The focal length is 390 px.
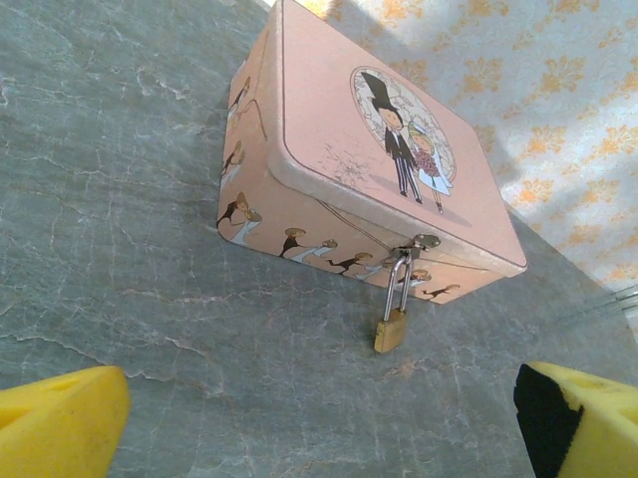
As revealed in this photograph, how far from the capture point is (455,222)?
0.924 ft

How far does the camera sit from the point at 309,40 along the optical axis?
0.922ft

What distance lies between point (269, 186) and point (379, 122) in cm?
11.1

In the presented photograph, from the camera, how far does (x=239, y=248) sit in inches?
10.41

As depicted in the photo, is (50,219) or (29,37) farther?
(29,37)

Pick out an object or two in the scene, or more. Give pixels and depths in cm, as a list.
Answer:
- pink tin (369, 169): 24.5 cm
- small brass padlock (391, 330): 28.5 cm

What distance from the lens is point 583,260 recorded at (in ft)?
2.337

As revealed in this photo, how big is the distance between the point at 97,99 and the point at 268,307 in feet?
0.575

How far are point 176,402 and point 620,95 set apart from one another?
60.8cm

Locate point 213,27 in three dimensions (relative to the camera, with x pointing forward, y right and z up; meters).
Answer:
(0.369, -0.095, 0.202)

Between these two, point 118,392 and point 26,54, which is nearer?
point 118,392

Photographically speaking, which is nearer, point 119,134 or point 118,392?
point 118,392

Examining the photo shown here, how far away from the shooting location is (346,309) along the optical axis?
0.296 m

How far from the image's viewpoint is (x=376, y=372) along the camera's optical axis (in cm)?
28.4

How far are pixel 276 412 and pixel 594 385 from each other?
0.594 feet

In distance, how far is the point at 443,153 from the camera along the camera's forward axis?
32.8cm

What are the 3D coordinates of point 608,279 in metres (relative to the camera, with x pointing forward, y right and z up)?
(0.736, 0.558, -0.075)

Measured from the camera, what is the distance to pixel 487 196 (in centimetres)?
34.3
